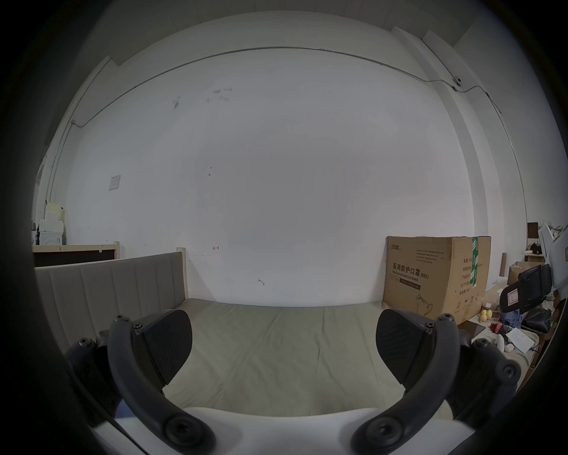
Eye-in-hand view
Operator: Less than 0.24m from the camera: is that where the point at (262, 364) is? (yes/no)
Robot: no
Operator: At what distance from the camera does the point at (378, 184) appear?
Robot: 1.129m
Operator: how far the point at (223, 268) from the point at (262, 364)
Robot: 0.750m
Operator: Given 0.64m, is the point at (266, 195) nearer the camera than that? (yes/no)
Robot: no
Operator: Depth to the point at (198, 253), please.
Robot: 1.121m
